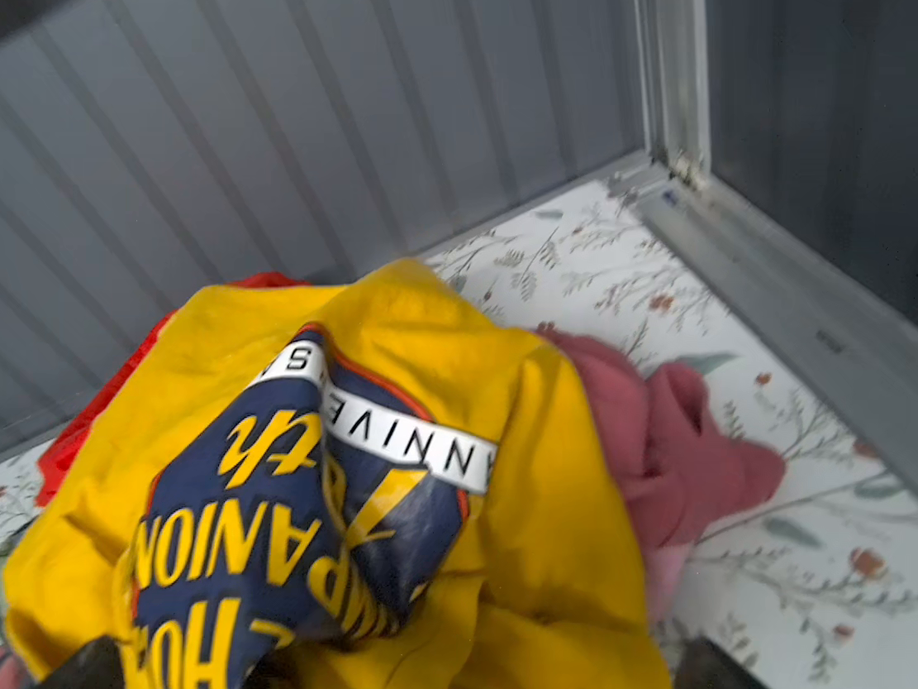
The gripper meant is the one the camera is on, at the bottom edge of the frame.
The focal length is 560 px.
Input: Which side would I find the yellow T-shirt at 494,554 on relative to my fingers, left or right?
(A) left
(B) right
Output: B
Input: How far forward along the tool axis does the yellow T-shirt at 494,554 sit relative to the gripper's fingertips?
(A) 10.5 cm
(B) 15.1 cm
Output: A
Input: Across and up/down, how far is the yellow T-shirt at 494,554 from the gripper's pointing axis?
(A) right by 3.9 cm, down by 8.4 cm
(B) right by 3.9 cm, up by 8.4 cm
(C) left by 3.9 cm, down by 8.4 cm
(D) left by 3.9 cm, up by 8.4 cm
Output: A
